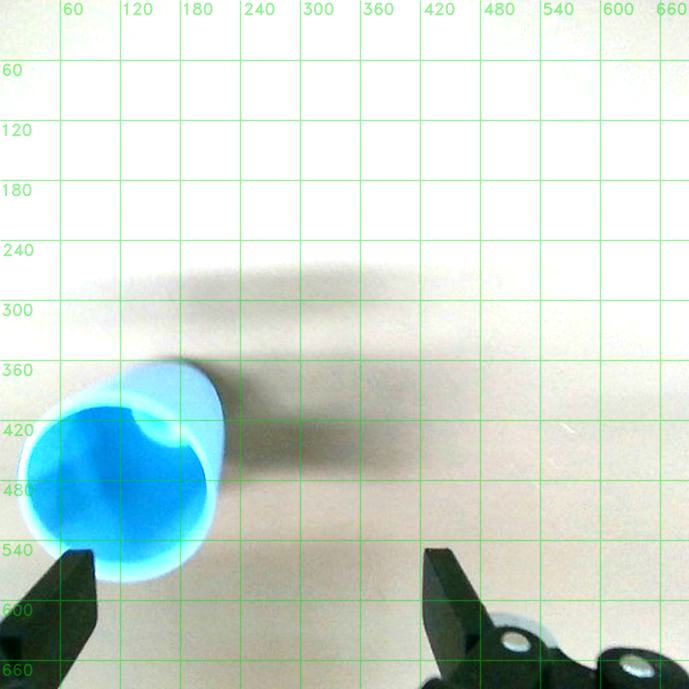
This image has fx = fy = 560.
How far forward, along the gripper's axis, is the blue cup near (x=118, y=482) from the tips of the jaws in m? 0.124
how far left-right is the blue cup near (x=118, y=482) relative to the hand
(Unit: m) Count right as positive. -0.082
